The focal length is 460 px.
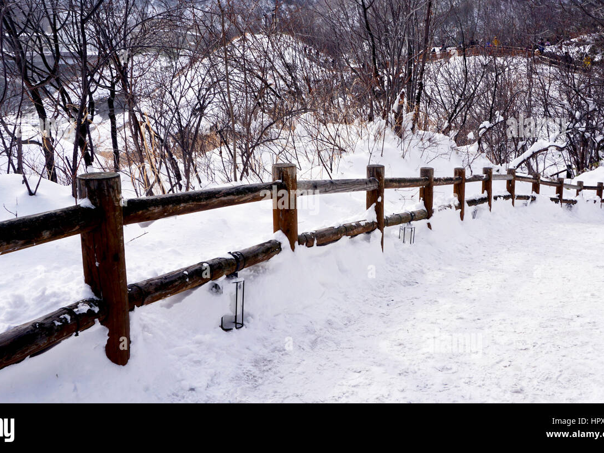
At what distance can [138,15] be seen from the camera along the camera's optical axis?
21.5ft

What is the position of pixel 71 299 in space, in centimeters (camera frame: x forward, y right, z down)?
(278, -142, 45)

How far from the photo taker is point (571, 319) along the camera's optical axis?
3.58 meters

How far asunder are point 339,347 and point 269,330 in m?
0.53

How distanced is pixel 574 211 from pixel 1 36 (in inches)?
468

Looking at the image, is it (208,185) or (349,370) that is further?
(208,185)

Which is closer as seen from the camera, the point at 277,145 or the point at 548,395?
the point at 548,395

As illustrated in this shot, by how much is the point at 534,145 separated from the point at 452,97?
12.4 ft

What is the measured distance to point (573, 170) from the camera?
22.1 m

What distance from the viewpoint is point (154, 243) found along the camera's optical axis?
167 inches

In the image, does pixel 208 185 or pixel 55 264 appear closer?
pixel 55 264

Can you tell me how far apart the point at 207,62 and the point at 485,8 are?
79.8ft

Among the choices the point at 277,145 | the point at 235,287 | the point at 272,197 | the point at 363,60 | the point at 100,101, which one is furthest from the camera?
the point at 363,60

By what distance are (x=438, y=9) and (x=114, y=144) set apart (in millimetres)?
12080

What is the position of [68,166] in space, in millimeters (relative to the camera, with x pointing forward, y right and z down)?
(6264, -3243, -835)

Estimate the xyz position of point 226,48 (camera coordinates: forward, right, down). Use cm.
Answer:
(669, -111, -262)

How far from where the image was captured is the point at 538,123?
22654 mm

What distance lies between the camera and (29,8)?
5550 millimetres

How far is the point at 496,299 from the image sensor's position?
161 inches

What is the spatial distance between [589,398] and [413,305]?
1647mm

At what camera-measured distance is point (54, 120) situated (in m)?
6.26

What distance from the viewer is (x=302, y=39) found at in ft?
35.7

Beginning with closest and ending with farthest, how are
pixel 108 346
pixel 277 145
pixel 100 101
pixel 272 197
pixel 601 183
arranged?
pixel 108 346 < pixel 272 197 < pixel 100 101 < pixel 277 145 < pixel 601 183
